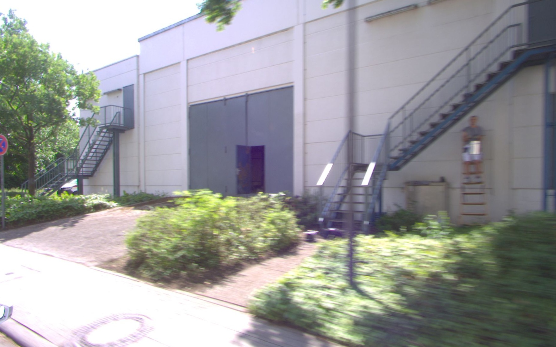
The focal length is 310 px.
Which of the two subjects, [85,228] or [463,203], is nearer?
[463,203]

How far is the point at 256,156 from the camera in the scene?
15.3 m

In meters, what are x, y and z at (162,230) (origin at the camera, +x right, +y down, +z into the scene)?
(-1.97, 0.93, 5.35)

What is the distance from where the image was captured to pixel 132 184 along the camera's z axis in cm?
1715

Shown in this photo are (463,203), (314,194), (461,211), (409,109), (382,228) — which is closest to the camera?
(382,228)

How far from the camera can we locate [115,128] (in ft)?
55.0

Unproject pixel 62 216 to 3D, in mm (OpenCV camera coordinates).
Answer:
(-7370, 1417, 10847)

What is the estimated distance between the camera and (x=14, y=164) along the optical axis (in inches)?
970

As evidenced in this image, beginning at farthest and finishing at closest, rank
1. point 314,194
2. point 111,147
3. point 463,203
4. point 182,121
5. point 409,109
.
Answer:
point 111,147 → point 182,121 → point 314,194 → point 409,109 → point 463,203

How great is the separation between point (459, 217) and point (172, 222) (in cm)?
765

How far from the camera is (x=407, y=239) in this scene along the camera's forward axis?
5.93m

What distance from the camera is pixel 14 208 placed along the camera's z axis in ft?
33.3

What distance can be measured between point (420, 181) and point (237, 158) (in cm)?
662

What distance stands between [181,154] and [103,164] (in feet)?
22.1

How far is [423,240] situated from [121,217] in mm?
8788

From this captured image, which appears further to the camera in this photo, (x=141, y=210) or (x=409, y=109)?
(x=141, y=210)

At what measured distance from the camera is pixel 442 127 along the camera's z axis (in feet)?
25.1

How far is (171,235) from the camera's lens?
17.6ft

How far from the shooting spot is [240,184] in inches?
483

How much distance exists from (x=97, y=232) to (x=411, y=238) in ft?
25.0

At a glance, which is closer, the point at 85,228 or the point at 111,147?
the point at 85,228

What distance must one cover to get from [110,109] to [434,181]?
57.6 ft

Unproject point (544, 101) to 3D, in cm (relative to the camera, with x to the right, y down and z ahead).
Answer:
(649, -168, 741)
